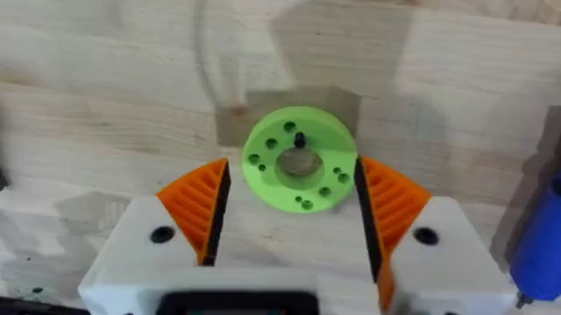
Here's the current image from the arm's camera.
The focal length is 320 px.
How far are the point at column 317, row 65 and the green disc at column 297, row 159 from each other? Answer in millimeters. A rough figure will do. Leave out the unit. 77
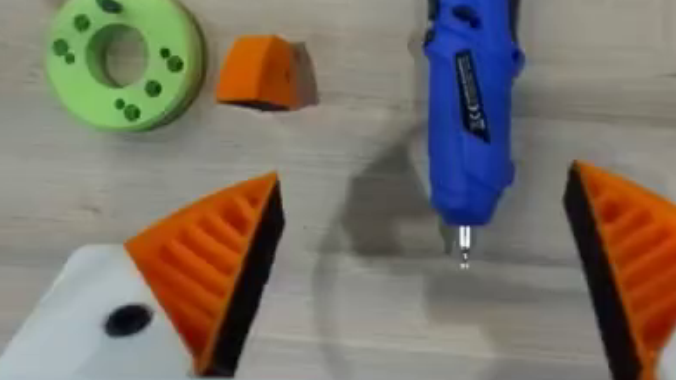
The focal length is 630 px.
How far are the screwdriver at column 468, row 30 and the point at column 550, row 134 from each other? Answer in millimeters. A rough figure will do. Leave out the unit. 86
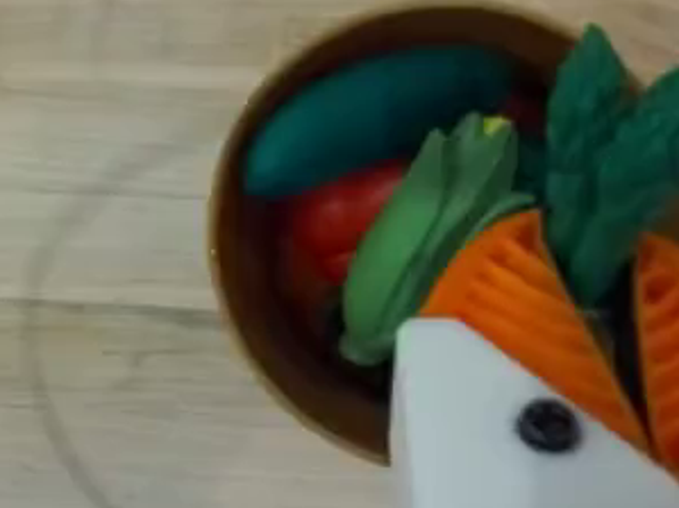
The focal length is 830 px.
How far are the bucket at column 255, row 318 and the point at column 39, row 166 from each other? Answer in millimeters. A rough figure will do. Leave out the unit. 164
